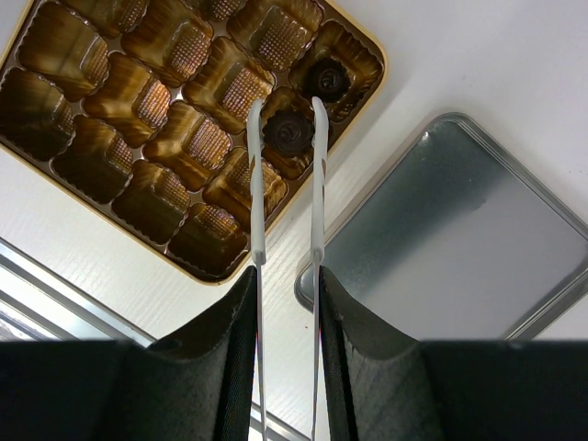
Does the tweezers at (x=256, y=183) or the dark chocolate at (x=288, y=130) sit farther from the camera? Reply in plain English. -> Probably the dark chocolate.
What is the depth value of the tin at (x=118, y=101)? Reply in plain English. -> Roughly 22.2 centimeters.
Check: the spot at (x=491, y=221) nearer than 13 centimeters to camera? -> no
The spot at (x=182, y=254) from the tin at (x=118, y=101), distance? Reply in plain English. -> About 10.4 centimeters, straight-line.
